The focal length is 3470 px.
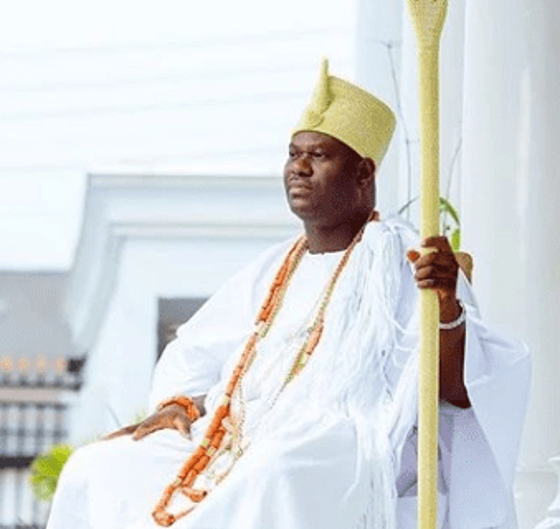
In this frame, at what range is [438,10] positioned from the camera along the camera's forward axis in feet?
24.9

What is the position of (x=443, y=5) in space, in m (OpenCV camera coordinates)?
(0.36, -0.57, 7.61)

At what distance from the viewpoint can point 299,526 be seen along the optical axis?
7.12 meters

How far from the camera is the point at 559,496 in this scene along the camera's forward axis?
8.86 metres

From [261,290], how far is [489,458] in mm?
1278

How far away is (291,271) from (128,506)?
112cm

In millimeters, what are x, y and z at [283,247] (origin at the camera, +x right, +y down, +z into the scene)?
(8, -44, 8832)

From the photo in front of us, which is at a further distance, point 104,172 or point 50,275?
point 50,275

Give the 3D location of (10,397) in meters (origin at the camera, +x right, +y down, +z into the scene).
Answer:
(-4.31, 2.13, 55.49)

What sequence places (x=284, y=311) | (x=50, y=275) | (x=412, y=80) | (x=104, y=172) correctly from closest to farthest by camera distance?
(x=284, y=311), (x=412, y=80), (x=104, y=172), (x=50, y=275)

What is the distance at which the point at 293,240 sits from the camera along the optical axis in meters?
8.93

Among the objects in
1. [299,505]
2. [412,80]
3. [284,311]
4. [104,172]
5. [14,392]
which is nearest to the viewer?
[299,505]

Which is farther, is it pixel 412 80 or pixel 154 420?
pixel 412 80

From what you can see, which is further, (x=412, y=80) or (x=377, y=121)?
(x=412, y=80)

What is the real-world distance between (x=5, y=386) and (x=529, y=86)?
18158 millimetres

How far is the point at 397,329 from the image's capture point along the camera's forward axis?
7915mm

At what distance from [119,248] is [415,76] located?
9.95 m

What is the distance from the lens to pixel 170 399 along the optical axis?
841cm

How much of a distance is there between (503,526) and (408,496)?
22cm

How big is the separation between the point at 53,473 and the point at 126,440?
416 inches

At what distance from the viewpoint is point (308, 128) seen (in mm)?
8267

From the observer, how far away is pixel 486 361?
297 inches

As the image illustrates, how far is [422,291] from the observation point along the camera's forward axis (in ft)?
23.8
